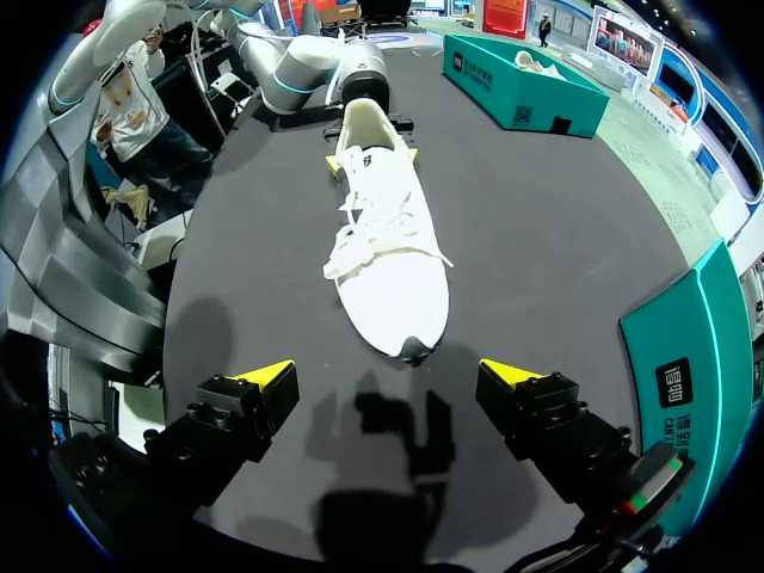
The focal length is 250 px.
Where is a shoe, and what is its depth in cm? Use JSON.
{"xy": [386, 269], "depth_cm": 20.6}
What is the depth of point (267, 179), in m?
0.371
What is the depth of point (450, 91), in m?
0.500
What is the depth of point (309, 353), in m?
0.239
